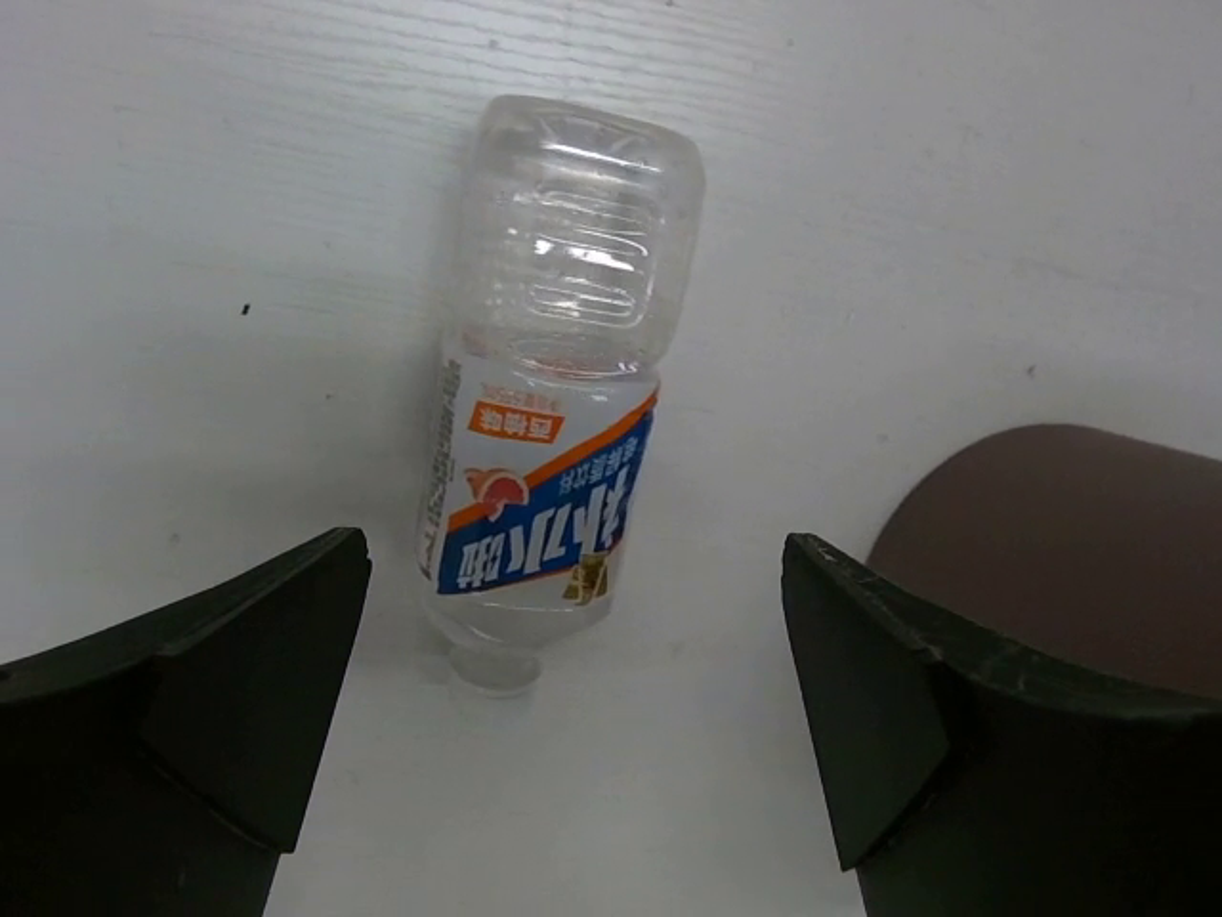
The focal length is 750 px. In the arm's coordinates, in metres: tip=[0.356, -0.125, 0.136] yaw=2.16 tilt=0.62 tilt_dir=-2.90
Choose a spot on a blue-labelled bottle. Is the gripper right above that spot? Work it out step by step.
Blue-labelled bottle: at (556, 383)
Going straight down, the gripper lands at: (524, 459)
Gap right in the picture ~ 0.009 m
Gap up in the picture ~ 0.021 m
Picture right, in the arm's axes = (cos(yaw), sin(yaw)) = (cos(2.16), sin(2.16)) = (-0.556, 0.831)
Picture up, in the arm's axes = (-sin(yaw), cos(yaw)) = (-0.831, -0.556)
Move = gap right * picture right + gap up * picture up = 0.009 * (-0.556, 0.831) + 0.021 * (-0.831, -0.556) = (-0.022, -0.004) m
Goal = tip + move = (0.356, -0.125) + (-0.022, -0.004) = (0.334, -0.129) m
Distance to move = sqrt((-0.022)**2 + (-0.004)**2) = 0.022 m
Lined up (within 0.02 m)? 0.022 >= 0.02, so no
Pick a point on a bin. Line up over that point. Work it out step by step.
Bin: at (1070, 554)
Going straight down, the gripper lands at: (524, 459)
Gap right in the picture ~ 0.173 m
Gap up in the picture ~ -0.040 m
Picture right, in the arm's axes = (cos(yaw), sin(yaw)) = (cos(2.16), sin(2.16)) = (-0.556, 0.831)
Picture up, in the arm's axes = (-sin(yaw), cos(yaw)) = (-0.831, -0.556)
Move = gap right * picture right + gap up * picture up = 0.173 * (-0.556, 0.831) + (-0.040) * (-0.831, -0.556) = (-0.063, 0.166) m
Goal = tip + move = (0.356, -0.125) + (-0.063, 0.166) = (0.293, 0.041) m
Distance to move = sqrt((-0.063)**2 + 0.166**2) = 0.178 m
Lined up before moving (within 0.02 m)? 0.178 >= 0.02, so no
